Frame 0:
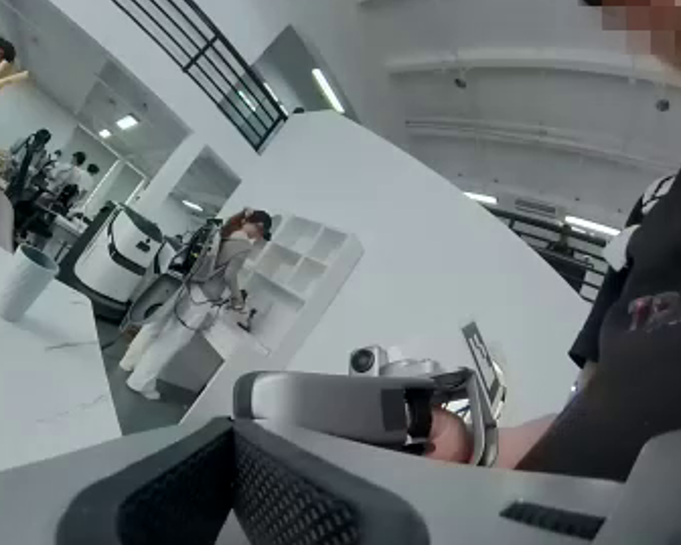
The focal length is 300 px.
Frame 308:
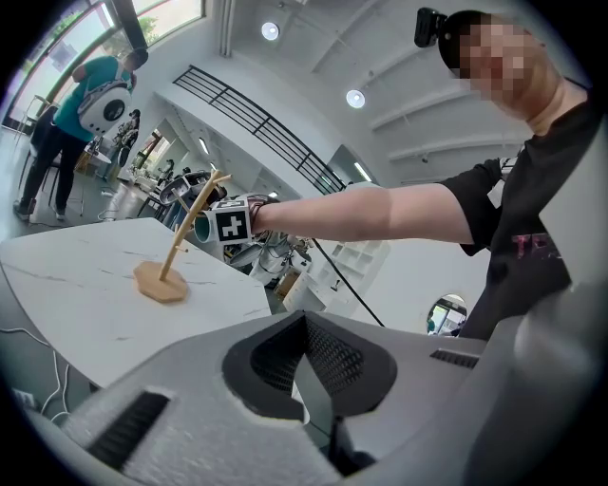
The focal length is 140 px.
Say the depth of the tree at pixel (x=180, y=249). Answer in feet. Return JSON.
{"value_ft": 0.9}
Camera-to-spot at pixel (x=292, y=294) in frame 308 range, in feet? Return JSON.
{"value_ft": 8.1}
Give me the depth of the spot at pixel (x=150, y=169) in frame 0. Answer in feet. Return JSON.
{"value_ft": 12.6}
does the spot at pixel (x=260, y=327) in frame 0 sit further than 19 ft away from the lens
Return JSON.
{"value": false}
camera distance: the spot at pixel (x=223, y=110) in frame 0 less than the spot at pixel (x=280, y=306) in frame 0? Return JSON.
{"value": false}
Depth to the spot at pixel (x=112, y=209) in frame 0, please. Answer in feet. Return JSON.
{"value_ft": 7.9}
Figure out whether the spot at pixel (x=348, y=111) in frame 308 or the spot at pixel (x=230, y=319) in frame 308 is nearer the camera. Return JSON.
{"value": "spot at pixel (x=230, y=319) in frame 308"}
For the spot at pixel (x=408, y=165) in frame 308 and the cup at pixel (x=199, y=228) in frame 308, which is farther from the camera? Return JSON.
{"value": "spot at pixel (x=408, y=165) in frame 308"}
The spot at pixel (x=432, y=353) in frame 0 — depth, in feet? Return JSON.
{"value_ft": 6.7}
